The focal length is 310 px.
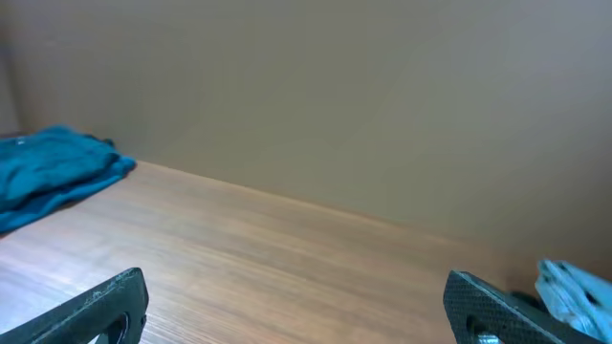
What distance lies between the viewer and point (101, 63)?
70.5cm

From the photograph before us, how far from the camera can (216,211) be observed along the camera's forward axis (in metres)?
0.59

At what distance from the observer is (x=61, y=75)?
0.75m

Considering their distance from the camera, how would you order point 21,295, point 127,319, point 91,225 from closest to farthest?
point 127,319
point 21,295
point 91,225

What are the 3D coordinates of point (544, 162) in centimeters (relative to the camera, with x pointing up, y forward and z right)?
(1.3, 50.4, 39.7)

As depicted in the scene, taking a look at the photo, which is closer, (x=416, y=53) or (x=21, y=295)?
(x=21, y=295)

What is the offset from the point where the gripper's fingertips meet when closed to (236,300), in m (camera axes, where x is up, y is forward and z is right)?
(-0.129, 0.295, -0.083)

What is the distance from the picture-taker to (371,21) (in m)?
0.51

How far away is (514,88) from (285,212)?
442 mm

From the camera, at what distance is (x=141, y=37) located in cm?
64.9

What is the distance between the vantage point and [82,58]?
0.72 metres

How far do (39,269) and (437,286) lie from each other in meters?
0.55

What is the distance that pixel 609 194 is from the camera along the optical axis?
492 mm

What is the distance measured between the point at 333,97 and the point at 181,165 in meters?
0.40

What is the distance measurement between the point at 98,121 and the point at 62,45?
0.19 m

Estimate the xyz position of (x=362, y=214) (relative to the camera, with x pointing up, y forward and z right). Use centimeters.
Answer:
(-8.9, 63.7, 12.3)

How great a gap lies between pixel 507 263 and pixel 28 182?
0.82m

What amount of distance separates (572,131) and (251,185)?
58.6 cm

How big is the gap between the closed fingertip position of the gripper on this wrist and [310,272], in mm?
379

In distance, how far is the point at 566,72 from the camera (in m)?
0.45

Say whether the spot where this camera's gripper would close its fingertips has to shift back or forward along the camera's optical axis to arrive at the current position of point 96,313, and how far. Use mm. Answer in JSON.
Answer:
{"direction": "back", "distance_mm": 24}

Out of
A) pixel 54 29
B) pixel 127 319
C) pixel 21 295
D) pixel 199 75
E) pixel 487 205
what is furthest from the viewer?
pixel 54 29

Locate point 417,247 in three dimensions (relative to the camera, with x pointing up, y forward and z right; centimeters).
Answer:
(-13.5, 55.1, 20.4)

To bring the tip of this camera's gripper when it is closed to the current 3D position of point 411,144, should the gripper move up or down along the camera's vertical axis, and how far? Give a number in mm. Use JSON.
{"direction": "up", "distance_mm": 82}

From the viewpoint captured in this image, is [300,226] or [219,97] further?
[219,97]

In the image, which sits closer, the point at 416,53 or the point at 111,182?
the point at 416,53

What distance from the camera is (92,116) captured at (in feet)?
2.53
